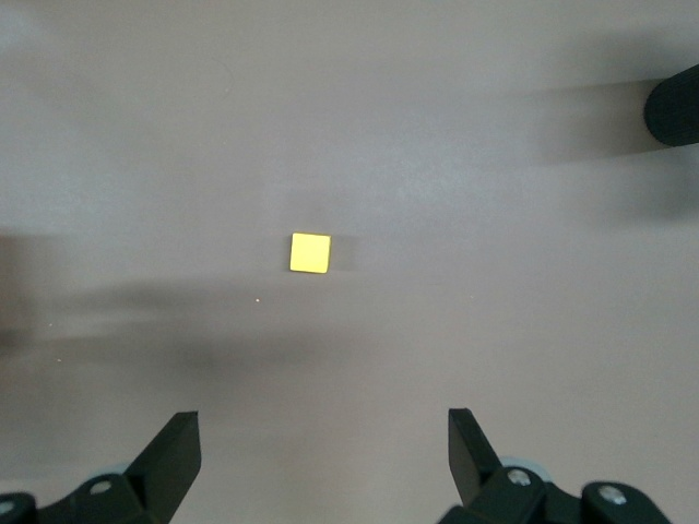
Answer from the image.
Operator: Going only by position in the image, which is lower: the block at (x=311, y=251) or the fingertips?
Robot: the fingertips
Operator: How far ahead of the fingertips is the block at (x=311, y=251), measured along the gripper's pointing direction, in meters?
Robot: 0.388 m
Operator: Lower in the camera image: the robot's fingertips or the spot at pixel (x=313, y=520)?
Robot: the spot at pixel (x=313, y=520)
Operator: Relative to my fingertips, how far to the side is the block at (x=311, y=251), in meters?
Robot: 0.038 m left
